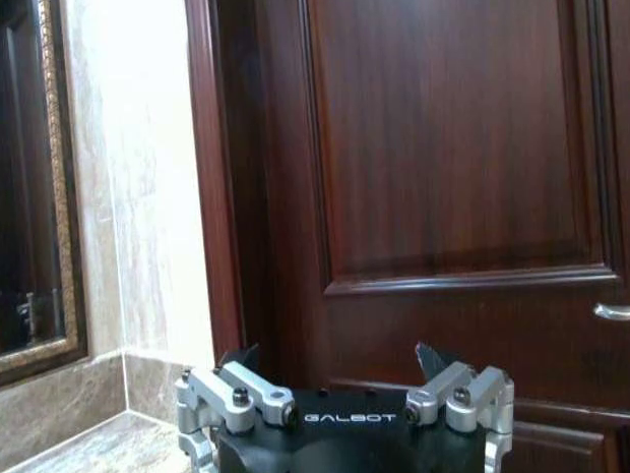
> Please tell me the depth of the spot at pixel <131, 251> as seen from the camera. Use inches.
32.3 in
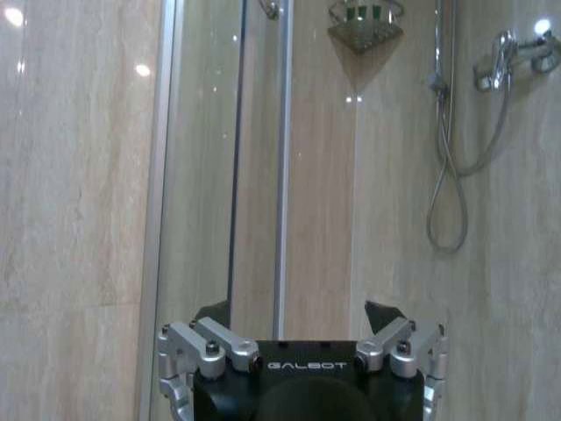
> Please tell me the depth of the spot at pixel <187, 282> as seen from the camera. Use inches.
30.4 in
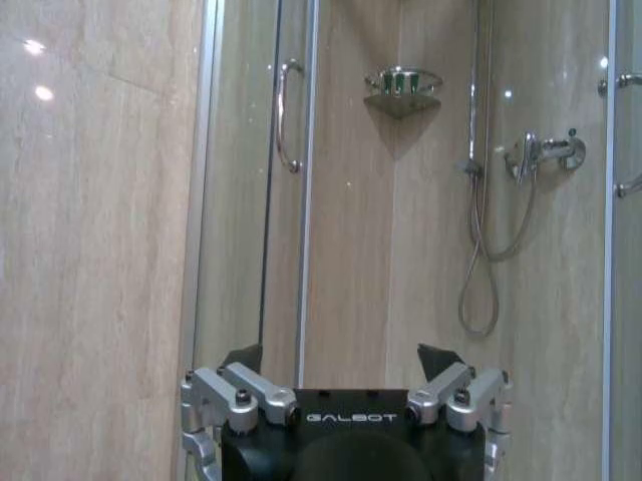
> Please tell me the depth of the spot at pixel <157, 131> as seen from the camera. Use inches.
33.0 in
